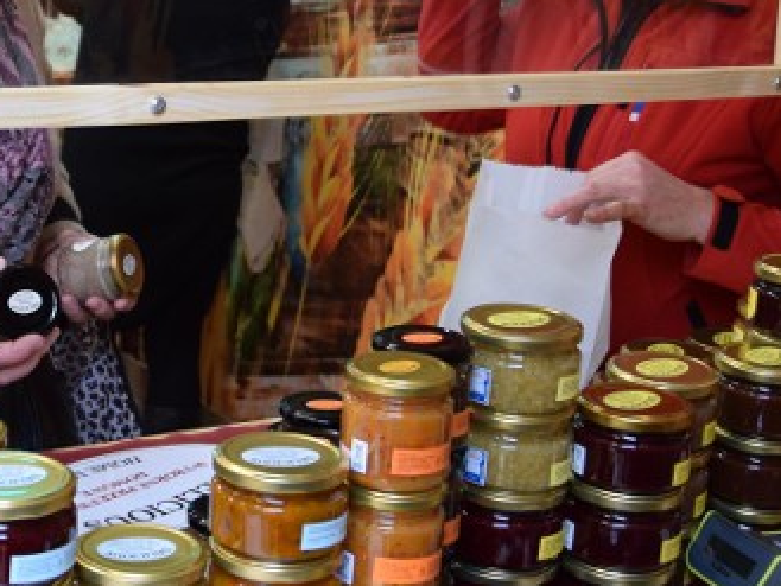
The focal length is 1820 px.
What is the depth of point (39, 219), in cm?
157.4
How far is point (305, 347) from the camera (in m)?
1.961
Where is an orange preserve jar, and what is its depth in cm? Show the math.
Position in the image: (397, 421)
Endpoints: (395, 352), (402, 489)
Apparent span = √((402 − 395)² + (489 − 352)²) = 137 px
Actual span ≈ 9.3 cm
Distance from the camera = focal length × actual span / apparent span = 1820 × 9.3 / 137 = 123.5 cm
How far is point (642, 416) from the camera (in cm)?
132.0
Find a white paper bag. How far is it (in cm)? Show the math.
Position in the image: (535, 255)
Endpoints: (475, 174), (606, 354)
Apparent span = √((606 − 475)² + (354 − 174)²) = 223 px
Actual span ≈ 21.3 cm
Distance from the camera = focal length × actual span / apparent span = 1820 × 21.3 / 223 = 173.8 cm
